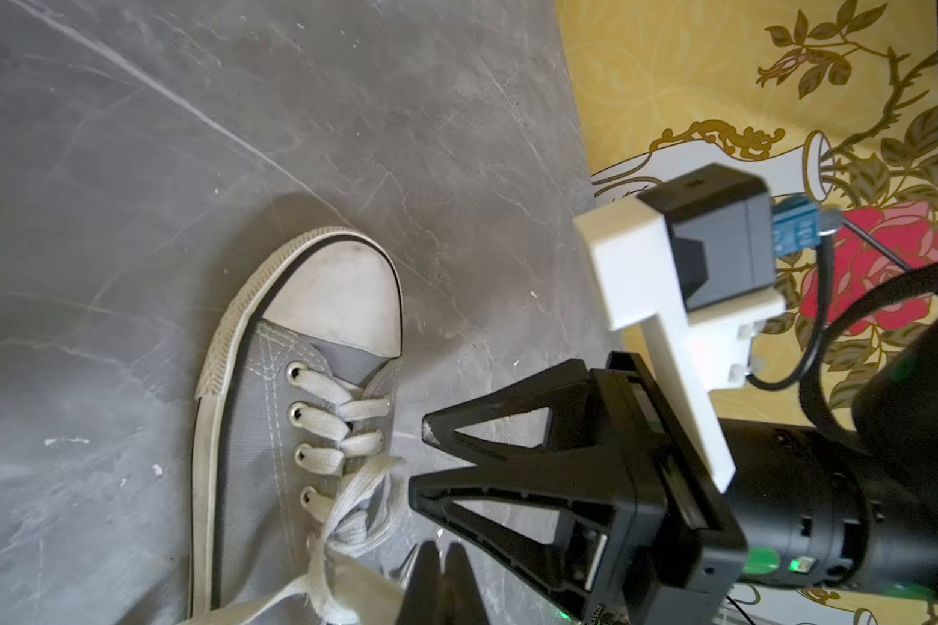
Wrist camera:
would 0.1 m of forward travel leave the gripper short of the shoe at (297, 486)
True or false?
false
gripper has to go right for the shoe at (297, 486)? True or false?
false
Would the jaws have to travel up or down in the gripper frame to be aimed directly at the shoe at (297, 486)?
down
